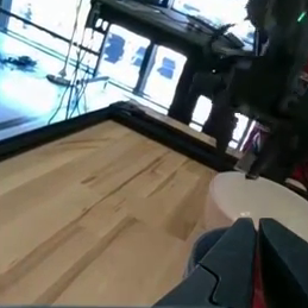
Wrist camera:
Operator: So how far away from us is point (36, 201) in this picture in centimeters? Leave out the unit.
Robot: 50.0
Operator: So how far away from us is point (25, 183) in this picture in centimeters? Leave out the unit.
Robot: 52.7
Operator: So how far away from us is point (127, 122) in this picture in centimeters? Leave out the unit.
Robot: 83.6
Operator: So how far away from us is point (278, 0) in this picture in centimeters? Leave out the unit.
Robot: 40.0
